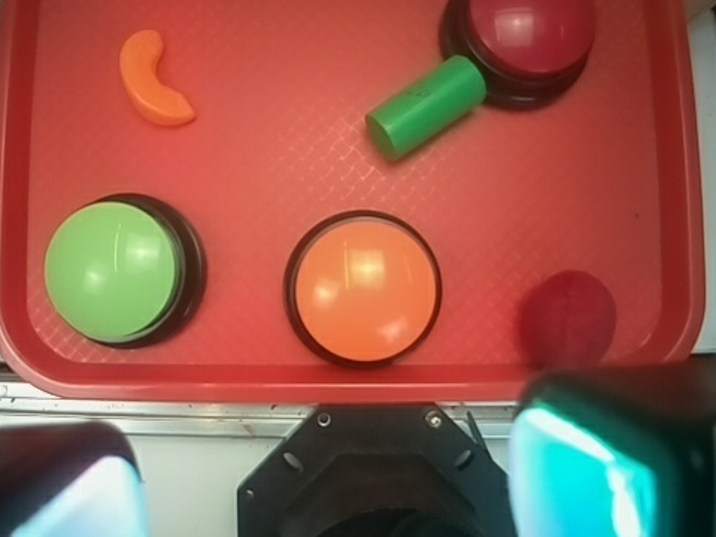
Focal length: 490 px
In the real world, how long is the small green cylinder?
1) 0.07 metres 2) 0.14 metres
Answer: 1
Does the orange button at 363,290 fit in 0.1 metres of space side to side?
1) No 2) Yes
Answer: 2
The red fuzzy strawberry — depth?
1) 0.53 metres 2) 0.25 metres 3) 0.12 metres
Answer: 2
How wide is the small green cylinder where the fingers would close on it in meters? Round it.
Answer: 0.03 metres.
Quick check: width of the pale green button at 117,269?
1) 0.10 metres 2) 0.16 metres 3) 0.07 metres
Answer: 3
